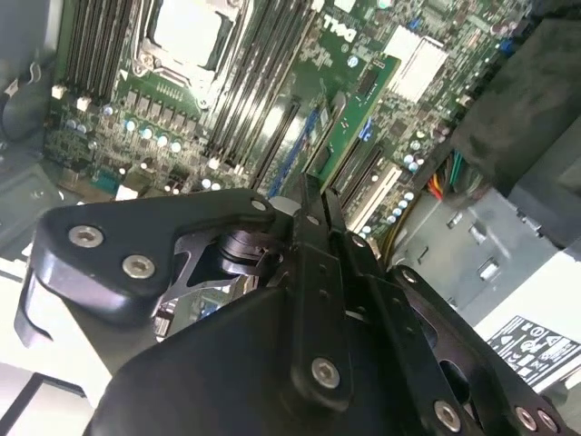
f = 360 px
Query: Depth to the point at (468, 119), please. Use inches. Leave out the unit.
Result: 10.3
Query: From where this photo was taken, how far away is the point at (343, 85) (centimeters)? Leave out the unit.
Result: 28.5
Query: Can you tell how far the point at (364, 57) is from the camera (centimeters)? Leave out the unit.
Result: 27.4
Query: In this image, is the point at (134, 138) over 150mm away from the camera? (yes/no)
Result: Yes
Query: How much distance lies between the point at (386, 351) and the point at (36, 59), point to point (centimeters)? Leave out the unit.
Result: 32.2
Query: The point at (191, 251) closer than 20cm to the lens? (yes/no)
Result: Yes
